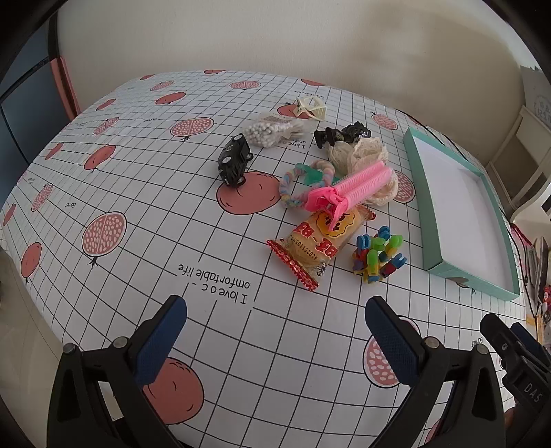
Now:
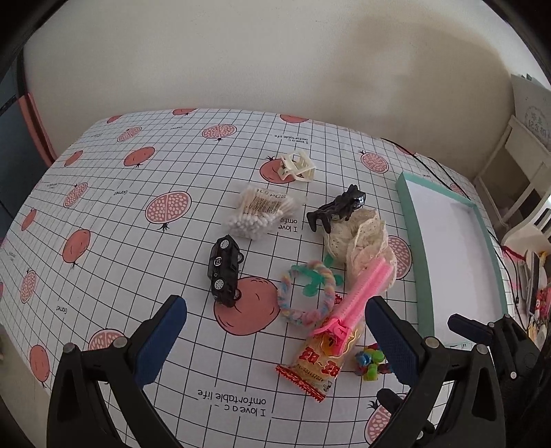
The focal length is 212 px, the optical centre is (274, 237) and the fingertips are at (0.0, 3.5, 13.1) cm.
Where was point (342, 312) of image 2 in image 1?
[339, 185]
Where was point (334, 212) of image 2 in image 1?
[339, 132]
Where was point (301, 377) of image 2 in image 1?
[293, 255]
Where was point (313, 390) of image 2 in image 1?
[304, 275]
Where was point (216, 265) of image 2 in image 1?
[227, 151]
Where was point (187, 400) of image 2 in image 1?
[164, 276]
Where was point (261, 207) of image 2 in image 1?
[274, 120]
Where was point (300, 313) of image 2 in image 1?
[299, 194]
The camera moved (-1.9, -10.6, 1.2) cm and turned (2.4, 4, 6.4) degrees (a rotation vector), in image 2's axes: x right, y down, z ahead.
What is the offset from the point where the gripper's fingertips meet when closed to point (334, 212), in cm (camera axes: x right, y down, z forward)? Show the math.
Match in image 1: (339, 132)
Lens distortion: too large to triangulate
Depth ≈ 24.0 cm
Right of the camera ≈ 7.0 cm
Down from the camera ≈ -2.9 cm
From the fingertips = (right, down, depth) − fingertips = (7.0, -2.9, 24.0) − (0.0, 3.5, 13.1) = (7.0, -6.4, 10.9) cm
Is that point where the fingertips would close? no
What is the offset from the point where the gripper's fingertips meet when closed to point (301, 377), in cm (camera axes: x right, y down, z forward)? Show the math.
Match in image 1: (293, 255)
Lens distortion: too large to triangulate
Depth ≈ 16.0 cm
Right of the camera ≈ 2.4 cm
Down from the camera ≈ 12.6 cm
From the fingertips = (right, down, depth) − fingertips = (2.4, 12.6, 16.0) − (0.0, 3.5, 13.1) = (2.4, 9.1, 2.9) cm
Is that point where the fingertips would close? no
